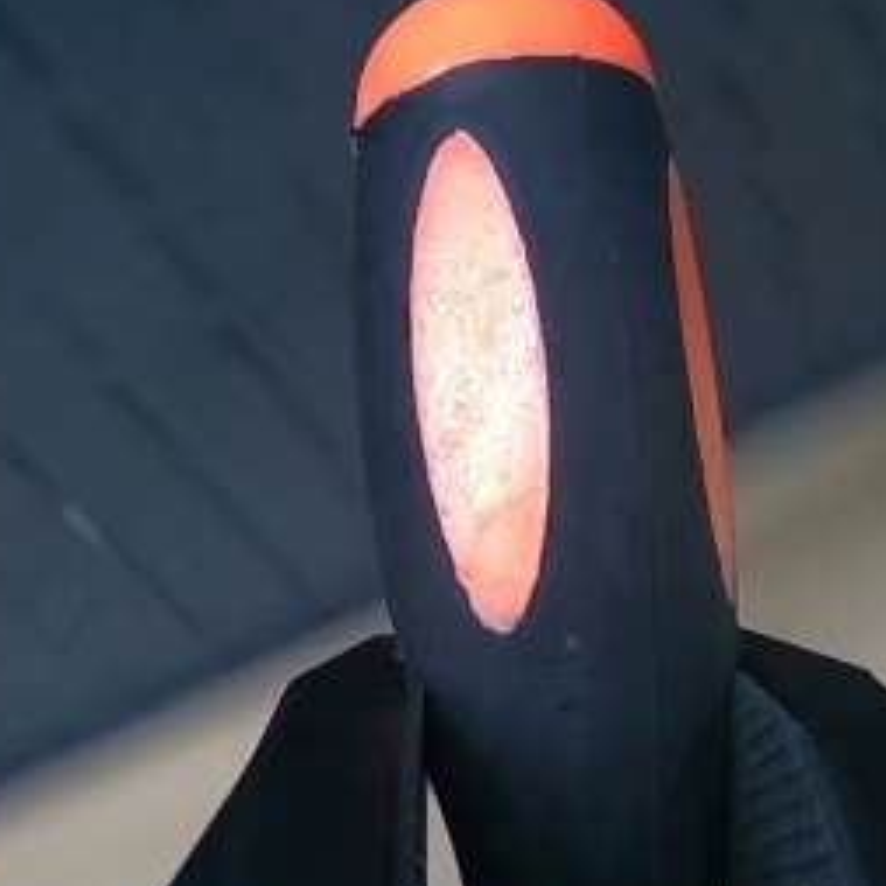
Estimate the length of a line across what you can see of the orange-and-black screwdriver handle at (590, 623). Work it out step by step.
Physical size ≈ 2.2 cm
Edges: (400, 645), (734, 608)
Size in the image = √((734 - 400)² + (645 - 608)²) = 336 px
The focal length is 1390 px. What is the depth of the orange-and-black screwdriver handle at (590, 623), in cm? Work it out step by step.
Distance from the camera = focal length × physical size / size in the image = 1390 × 2.2 / 336 = 9.1 cm
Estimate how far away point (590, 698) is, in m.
0.086
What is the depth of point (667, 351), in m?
0.089
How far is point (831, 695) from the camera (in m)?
0.083
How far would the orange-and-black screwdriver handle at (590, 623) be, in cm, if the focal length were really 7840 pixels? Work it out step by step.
Distance from the camera = focal length × physical size / size in the image = 7840 × 2.2 / 336 = 51.3 cm
